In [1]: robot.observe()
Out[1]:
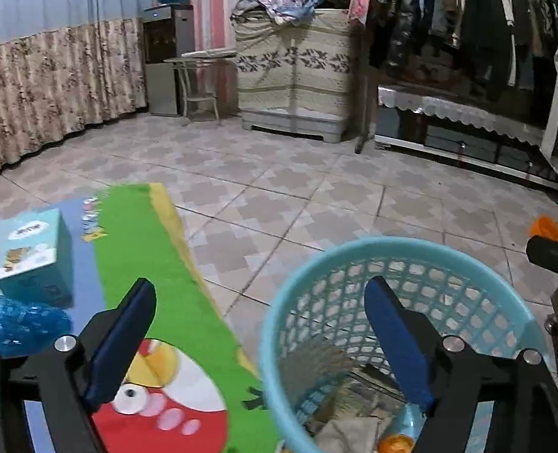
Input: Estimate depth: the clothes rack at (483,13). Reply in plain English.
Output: Close to 42.4 in.
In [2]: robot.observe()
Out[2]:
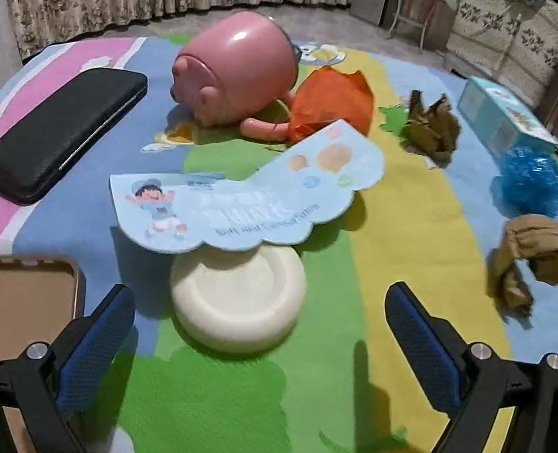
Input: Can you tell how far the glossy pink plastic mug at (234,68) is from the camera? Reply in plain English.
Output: Looks like 6.8 in.
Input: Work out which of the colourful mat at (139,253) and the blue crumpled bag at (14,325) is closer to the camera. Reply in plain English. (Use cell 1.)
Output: The blue crumpled bag, it seems.
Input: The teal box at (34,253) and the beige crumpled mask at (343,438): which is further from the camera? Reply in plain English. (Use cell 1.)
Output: The beige crumpled mask is deeper.
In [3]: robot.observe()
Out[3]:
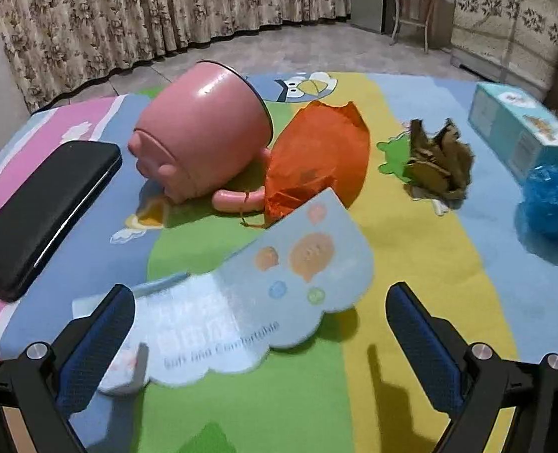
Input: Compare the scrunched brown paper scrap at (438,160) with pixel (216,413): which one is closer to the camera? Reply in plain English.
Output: Pixel (216,413) is the nearer one.
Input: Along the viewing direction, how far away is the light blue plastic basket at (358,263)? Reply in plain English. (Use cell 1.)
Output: Around 11.8 in.
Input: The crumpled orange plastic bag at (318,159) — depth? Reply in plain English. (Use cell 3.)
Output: It's roughly 7.4 in from the lens.
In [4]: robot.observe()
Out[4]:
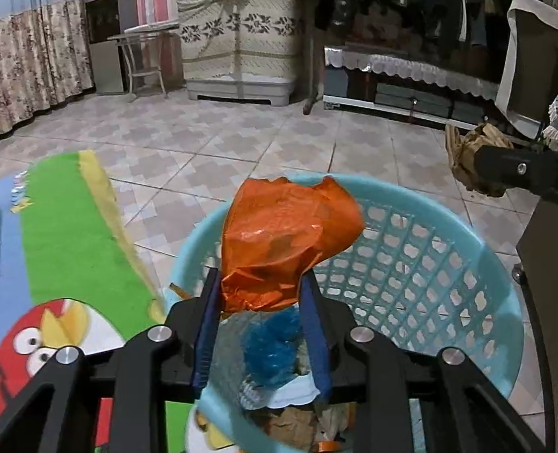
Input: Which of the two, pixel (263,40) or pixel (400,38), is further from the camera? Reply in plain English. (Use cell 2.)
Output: Pixel (400,38) sits farther back.
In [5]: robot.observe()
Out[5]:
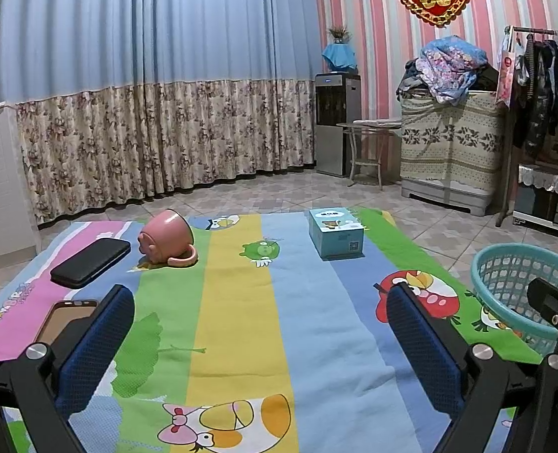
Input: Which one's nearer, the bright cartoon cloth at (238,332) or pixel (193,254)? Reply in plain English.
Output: the bright cartoon cloth at (238,332)
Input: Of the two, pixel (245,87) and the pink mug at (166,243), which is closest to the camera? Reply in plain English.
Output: The pink mug at (166,243) is the nearer one.
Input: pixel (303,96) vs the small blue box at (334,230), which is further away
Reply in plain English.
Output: That's pixel (303,96).
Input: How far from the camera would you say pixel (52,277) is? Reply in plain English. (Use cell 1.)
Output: Depth: 8.6 in.
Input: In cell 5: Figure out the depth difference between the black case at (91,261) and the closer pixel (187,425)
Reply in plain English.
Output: Approximately 9.5 in.
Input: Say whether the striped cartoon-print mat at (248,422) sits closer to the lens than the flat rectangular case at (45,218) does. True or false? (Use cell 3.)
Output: True
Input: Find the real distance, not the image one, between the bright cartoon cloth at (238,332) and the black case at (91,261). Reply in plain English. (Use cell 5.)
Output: My estimate is 11.5 in.
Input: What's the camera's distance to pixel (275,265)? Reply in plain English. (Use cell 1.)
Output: Close to 39.5 in.
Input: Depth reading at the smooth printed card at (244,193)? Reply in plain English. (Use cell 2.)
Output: About 6.2 in from the camera.
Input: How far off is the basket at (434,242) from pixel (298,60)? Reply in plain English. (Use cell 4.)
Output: Just about 74.0 in.
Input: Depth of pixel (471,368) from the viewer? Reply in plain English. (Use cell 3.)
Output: Approximately 2.5 in.
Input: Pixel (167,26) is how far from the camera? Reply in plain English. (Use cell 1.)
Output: I'd estimate 82.2 in.
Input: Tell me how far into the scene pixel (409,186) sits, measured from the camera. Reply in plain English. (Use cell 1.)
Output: Somewhere near 58.0 in.
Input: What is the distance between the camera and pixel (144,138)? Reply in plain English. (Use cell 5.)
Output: Roughly 86.6 in from the viewpoint.
